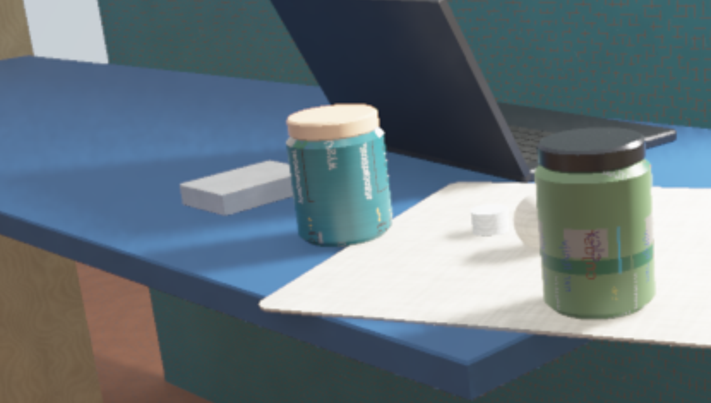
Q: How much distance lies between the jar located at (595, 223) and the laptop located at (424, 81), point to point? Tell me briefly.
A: Around 444 millimeters.
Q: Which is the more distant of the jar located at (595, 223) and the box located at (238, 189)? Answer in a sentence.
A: I think the box.
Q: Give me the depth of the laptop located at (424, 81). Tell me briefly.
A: Roughly 1163 millimeters from the viewpoint.
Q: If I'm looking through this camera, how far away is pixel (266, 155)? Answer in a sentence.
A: It's roughly 1385 millimeters from the lens.
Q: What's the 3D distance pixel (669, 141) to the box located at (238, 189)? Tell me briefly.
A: Straight line: 446 millimeters.
